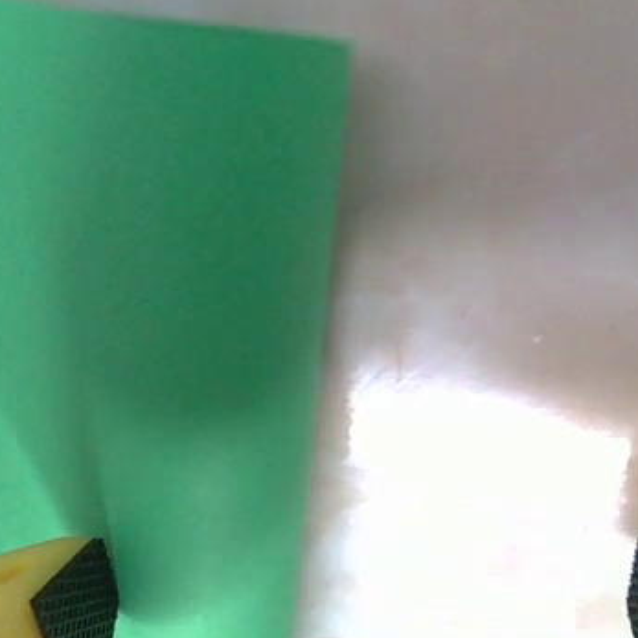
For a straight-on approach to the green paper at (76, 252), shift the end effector 1.7 in to the left and 1.3 in up.
